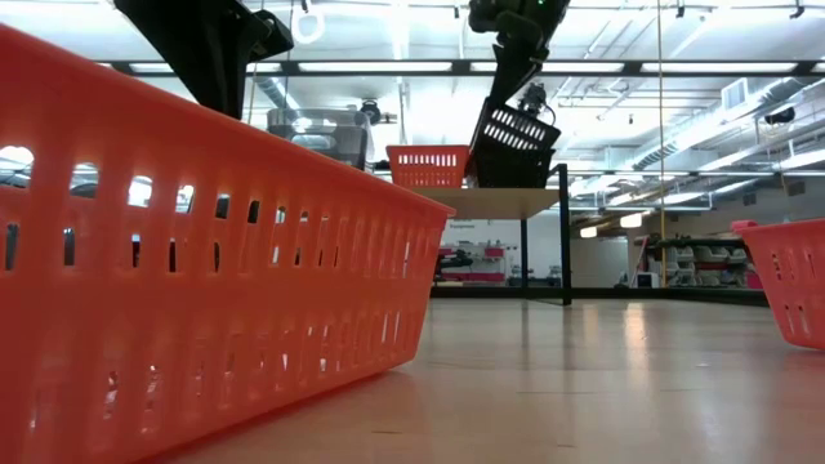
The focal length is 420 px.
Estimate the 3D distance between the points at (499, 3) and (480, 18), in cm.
3.0
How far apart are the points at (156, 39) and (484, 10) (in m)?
0.397
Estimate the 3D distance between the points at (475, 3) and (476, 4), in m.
0.002
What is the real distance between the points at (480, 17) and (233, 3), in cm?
33.7
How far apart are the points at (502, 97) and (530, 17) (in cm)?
10.9
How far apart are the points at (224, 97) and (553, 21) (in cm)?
42.3
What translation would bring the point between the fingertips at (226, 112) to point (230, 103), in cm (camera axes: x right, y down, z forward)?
-0.1, -0.8, 0.7
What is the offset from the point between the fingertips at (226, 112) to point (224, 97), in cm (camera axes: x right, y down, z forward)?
0.3, -0.7, -0.9
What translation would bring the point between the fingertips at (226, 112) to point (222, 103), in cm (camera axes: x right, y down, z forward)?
0.3, -0.2, -1.2
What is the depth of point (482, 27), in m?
0.572
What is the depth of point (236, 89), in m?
0.284
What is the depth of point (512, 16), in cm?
46.1
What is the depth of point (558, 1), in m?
0.507
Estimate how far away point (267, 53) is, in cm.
36.1
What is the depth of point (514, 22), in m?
0.461
